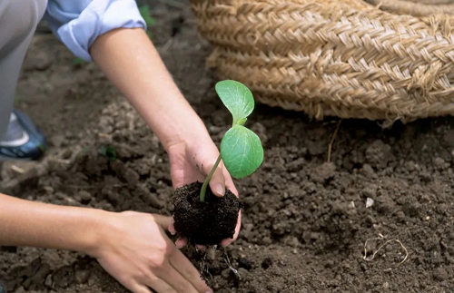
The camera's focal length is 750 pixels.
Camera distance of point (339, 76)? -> 1178 millimetres
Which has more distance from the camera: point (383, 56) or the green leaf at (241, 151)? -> Point (383, 56)
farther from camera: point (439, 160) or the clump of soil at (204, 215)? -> Point (439, 160)
